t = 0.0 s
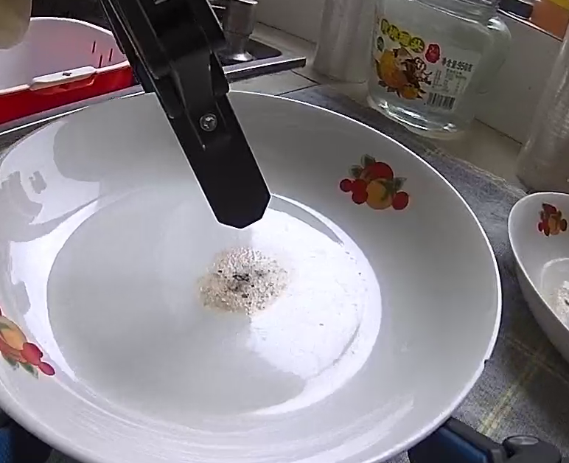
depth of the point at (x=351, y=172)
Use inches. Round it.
Somewhere near 9 in.
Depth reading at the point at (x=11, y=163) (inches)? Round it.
I'd say 7 in.
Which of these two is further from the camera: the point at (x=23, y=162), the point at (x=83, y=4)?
I think the point at (x=83, y=4).
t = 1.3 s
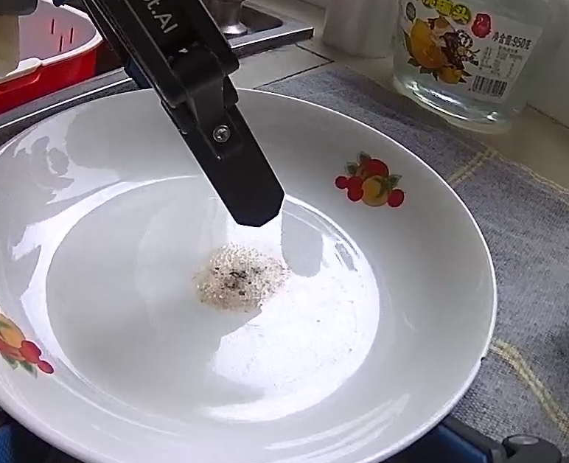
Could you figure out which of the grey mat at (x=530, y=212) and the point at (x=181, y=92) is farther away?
I think the grey mat at (x=530, y=212).
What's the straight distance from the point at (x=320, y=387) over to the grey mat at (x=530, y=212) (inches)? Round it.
Close to 7 in.
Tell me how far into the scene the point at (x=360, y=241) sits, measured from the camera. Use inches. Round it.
Its depth is about 9 in.
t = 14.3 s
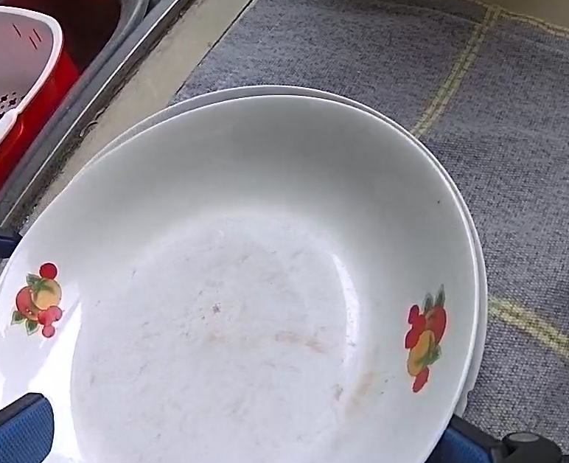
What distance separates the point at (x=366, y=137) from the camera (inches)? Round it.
Its depth is about 7 in.
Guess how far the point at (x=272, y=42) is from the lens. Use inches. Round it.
Somewhere near 11 in.
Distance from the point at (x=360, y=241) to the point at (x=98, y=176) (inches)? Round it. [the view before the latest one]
Somewhere around 4 in.
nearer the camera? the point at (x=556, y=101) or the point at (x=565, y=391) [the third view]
The point at (x=565, y=391) is closer.
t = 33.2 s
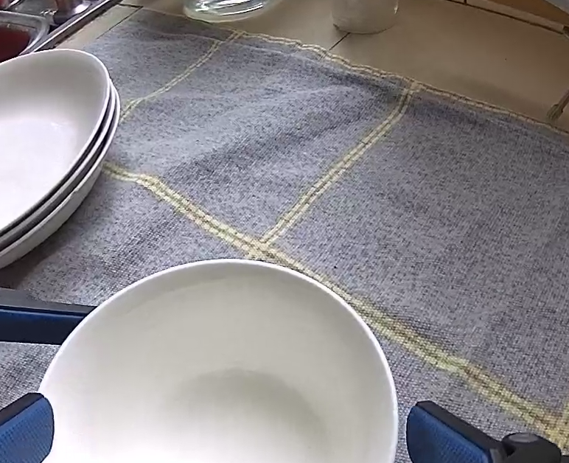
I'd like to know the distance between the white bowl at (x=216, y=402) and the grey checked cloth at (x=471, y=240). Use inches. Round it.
6 in or so.
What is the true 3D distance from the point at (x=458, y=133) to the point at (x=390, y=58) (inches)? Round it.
Approximately 3 in.
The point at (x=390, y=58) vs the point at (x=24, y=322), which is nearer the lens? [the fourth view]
The point at (x=24, y=322) is the nearer one.
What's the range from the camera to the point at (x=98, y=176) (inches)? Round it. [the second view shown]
It's roughly 8 in from the lens.
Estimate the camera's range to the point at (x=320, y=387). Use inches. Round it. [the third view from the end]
6 in, roughly.
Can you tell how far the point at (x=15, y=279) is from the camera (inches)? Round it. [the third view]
That's 7 in.
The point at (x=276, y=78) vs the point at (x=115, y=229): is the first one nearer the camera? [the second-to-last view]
no
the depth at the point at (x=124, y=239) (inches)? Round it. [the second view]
Somewhere near 7 in.
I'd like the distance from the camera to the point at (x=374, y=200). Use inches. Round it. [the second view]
9 in from the camera.
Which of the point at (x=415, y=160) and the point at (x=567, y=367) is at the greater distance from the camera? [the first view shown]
The point at (x=567, y=367) is further away.
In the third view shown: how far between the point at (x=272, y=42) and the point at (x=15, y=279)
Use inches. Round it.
Best guess: 7 in.
